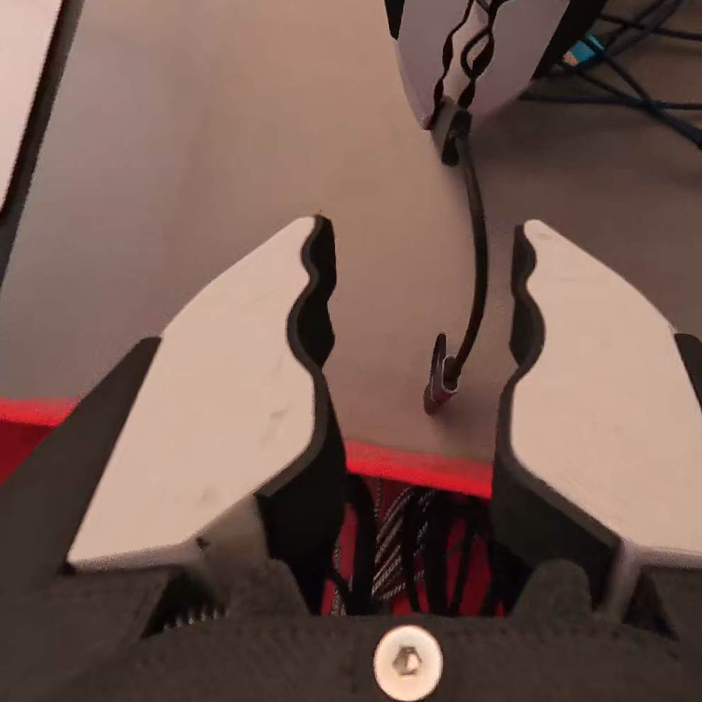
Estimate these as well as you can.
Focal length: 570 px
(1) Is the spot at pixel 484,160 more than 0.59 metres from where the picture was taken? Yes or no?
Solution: no
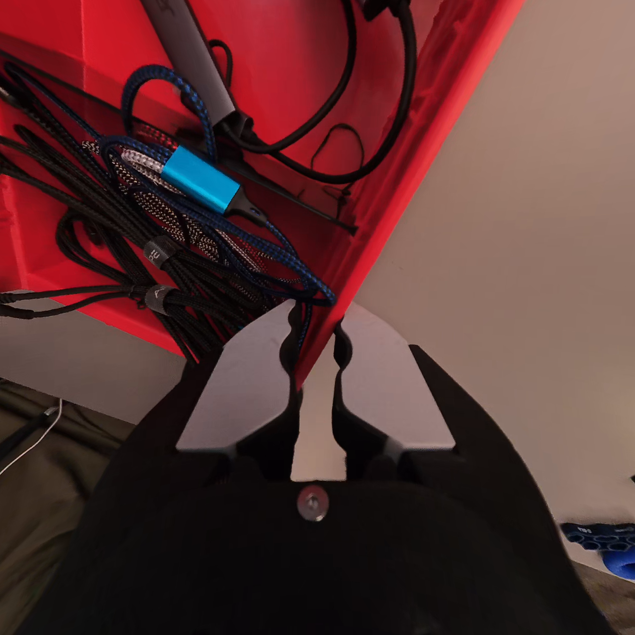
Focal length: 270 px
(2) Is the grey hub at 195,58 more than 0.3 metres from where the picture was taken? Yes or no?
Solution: no
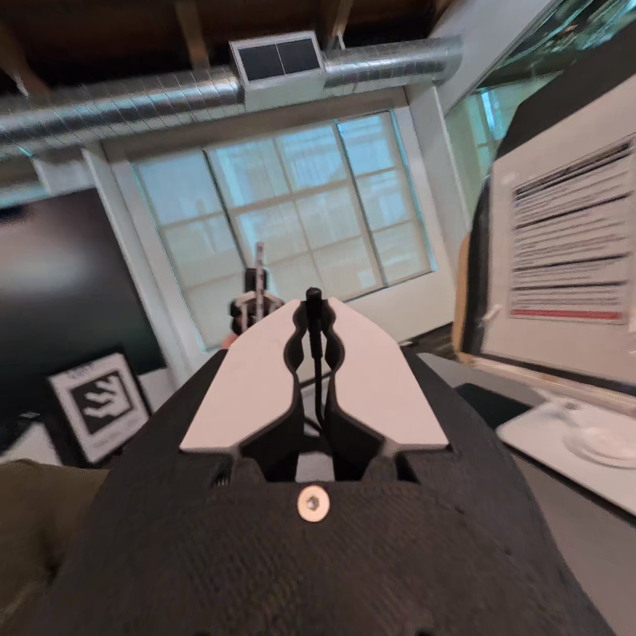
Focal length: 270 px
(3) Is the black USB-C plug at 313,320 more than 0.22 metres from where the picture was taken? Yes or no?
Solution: no
